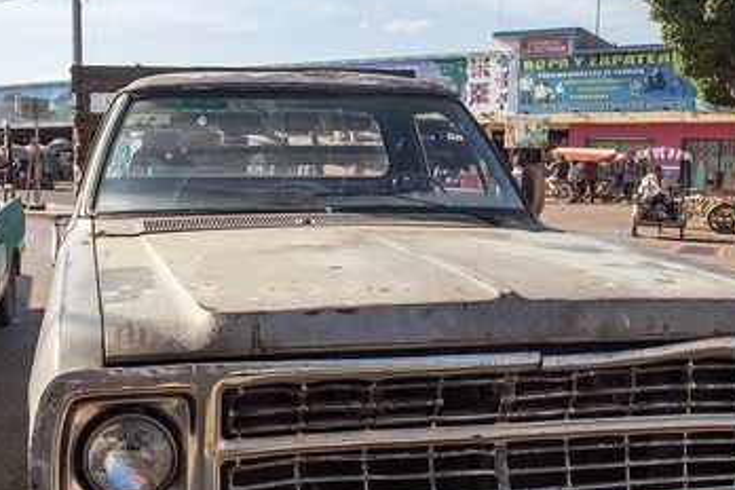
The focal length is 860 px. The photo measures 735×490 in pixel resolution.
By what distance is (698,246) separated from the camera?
1782 cm

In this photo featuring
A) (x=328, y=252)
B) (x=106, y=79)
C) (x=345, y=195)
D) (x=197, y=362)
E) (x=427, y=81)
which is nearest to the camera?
(x=197, y=362)

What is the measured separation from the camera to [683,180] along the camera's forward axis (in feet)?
102

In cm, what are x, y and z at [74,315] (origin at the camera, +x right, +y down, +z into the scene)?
(-68, 16, 189)

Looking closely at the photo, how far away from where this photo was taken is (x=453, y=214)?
3315 millimetres

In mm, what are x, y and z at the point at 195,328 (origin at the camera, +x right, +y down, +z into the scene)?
(-363, 175, 1757)

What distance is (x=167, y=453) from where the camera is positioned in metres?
1.73

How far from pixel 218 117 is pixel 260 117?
18 cm

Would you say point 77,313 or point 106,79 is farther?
point 106,79

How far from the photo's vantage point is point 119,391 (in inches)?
65.3

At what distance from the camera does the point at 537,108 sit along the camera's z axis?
111ft

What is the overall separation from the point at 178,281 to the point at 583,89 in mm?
32584

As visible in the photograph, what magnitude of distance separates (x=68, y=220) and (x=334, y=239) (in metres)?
1.25

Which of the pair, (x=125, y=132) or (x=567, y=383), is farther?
(x=125, y=132)

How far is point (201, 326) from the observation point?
176 cm

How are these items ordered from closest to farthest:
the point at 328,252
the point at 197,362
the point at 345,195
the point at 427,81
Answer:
the point at 197,362 → the point at 328,252 → the point at 345,195 → the point at 427,81

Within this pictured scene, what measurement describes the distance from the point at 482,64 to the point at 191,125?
32581mm

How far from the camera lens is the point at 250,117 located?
353 centimetres

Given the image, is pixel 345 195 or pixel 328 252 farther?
pixel 345 195

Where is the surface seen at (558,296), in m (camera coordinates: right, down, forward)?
(0.41, 0.12, 2.02)

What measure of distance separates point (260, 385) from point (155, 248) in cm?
97

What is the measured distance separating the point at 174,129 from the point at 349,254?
1.31m

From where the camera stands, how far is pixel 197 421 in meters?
1.70
